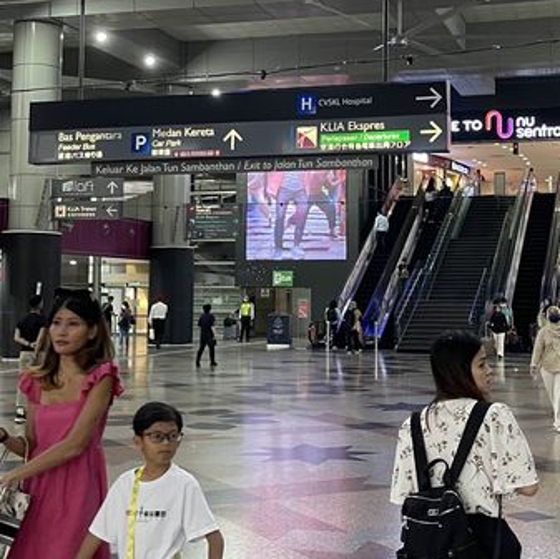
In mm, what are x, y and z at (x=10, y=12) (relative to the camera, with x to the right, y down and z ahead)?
(-6232, -6183, 24697)

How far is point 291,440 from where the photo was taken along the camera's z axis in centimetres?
1097

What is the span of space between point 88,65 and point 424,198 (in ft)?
36.8

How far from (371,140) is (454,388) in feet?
34.8

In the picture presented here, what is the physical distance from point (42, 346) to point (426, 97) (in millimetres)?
10147

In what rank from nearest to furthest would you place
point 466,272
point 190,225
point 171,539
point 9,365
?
point 171,539
point 9,365
point 466,272
point 190,225

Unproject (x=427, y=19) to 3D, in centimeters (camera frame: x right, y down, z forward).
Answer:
(354, -624, 2503)

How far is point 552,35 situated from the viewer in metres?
27.0

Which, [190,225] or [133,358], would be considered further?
[190,225]

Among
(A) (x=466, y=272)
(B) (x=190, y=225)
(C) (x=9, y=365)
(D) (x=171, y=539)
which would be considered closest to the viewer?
(D) (x=171, y=539)

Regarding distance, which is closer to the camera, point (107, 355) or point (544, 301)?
point (107, 355)

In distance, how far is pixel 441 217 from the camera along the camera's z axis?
32857mm

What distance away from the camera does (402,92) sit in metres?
13.4

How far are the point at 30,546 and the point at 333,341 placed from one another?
85.7ft

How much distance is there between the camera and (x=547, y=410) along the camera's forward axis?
13.6 meters

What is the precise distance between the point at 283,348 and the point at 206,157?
17687 mm

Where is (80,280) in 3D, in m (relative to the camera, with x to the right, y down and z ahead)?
(-6.82, 0.00, 37.09)

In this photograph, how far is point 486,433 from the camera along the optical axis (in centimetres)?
312

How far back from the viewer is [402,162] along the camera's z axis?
3729 cm

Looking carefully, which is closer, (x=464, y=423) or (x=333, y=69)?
(x=464, y=423)

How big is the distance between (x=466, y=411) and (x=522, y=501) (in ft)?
15.6

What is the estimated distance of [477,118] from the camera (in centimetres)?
3146

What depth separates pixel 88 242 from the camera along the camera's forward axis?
31.3m
